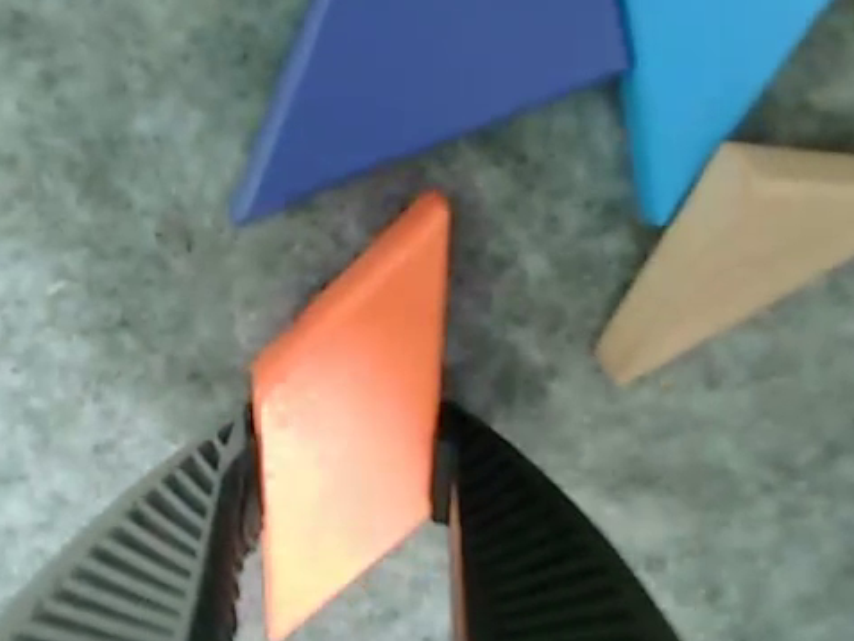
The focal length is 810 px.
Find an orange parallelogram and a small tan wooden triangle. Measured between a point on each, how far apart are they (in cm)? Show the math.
Orange parallelogram: at (346, 387), depth ≈ 10.0 cm
Small tan wooden triangle: at (776, 217), depth ≈ 9.0 cm
Offset in the image plane ≈ 5.1 cm
Depth offset = 10.0 - 9.0 = 1.0 cm
Straight-line distance = sqrt(offset in the image plane^2 + depth offset^2) = sqrt(5.1^2 + 1.0^2) = 5.2 cm
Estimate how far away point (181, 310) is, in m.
0.101
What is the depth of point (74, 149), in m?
0.091
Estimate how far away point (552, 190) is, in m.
0.098
